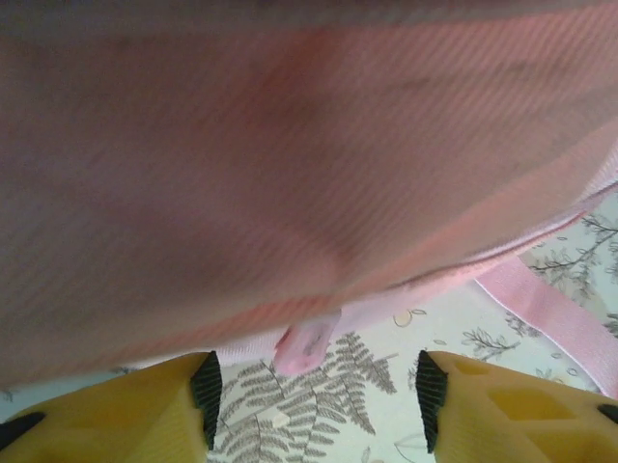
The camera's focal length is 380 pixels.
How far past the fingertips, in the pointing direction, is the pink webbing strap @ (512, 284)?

0.083 m.

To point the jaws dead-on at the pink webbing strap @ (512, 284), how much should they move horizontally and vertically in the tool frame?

Move 0.095 m right and 0.030 m down.

